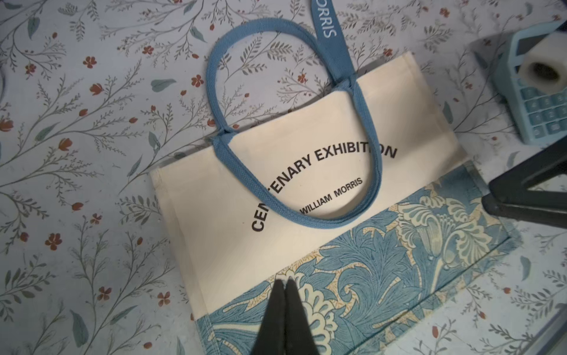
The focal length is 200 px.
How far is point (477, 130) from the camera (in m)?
0.279
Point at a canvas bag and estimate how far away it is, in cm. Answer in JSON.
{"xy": [235, 242], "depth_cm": 22.9}
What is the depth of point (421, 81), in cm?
27.7
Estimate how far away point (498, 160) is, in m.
0.271
